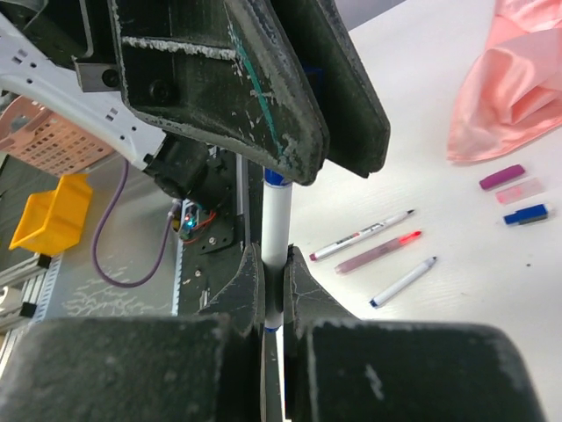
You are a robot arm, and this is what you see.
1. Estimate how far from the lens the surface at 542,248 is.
About 320 mm
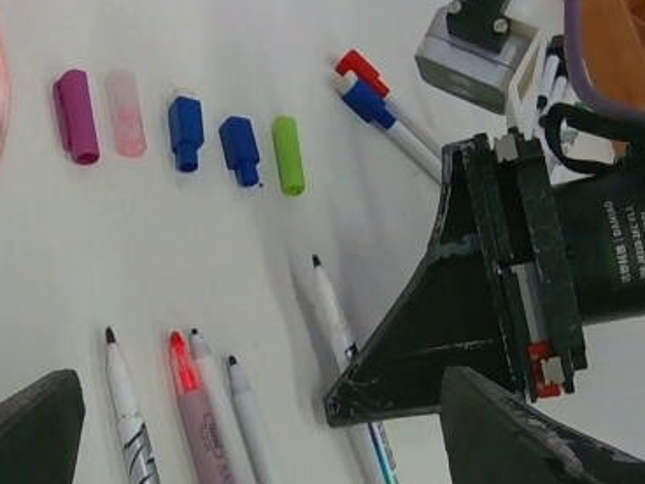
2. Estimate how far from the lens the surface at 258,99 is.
About 367 mm
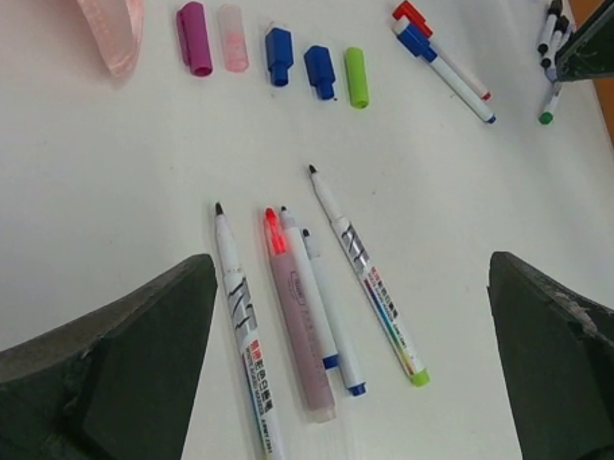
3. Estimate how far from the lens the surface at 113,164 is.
About 242 mm
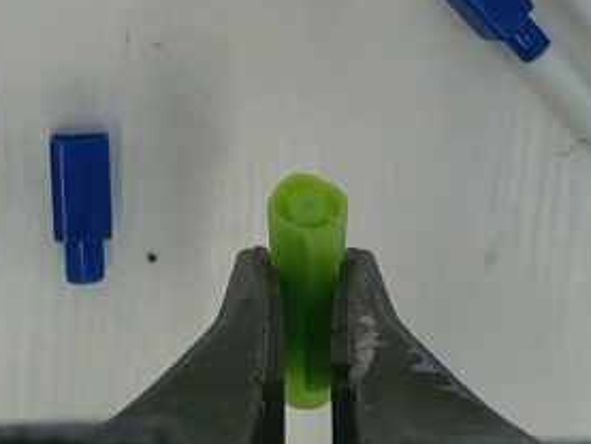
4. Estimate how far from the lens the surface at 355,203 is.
About 214 mm
